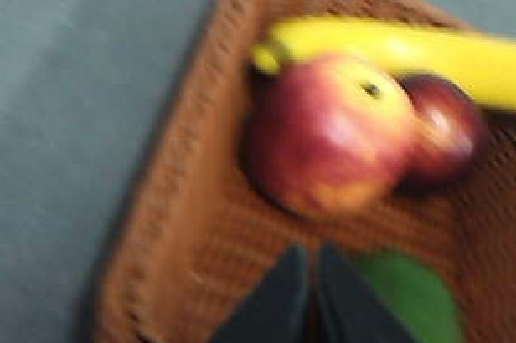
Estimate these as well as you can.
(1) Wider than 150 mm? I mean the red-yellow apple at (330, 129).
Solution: no
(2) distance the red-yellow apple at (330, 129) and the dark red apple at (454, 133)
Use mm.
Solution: 82 mm
